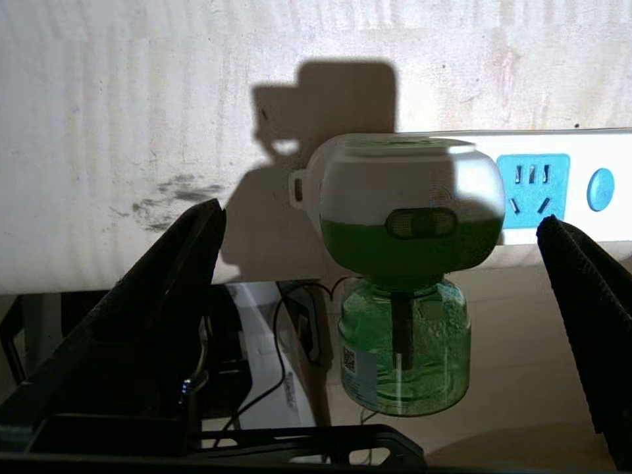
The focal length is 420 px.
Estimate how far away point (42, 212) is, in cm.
21.3
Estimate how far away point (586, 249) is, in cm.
9.8
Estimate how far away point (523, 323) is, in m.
1.099
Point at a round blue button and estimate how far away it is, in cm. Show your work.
Position in the image: (600, 186)
Edges: (595, 211), (606, 169)
Apparent size = √((606 − 595)² + (211 − 169)²) = 43 px
Actual size ≈ 1.9 cm
Depth = focal length × actual size / apparent size = 420 × 1.9 / 43 = 18.6 cm
